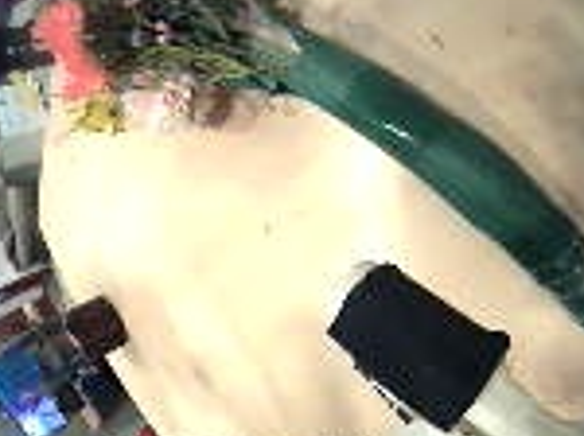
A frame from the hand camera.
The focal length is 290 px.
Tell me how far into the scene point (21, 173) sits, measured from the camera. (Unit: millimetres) ~2226 mm.
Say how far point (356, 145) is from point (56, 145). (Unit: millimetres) ~620 mm.
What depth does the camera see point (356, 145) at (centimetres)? ~19.9 cm.
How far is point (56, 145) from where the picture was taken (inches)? ~20.0 in.
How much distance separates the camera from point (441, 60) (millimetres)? ~158 mm.
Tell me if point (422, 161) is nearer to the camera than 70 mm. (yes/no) No.
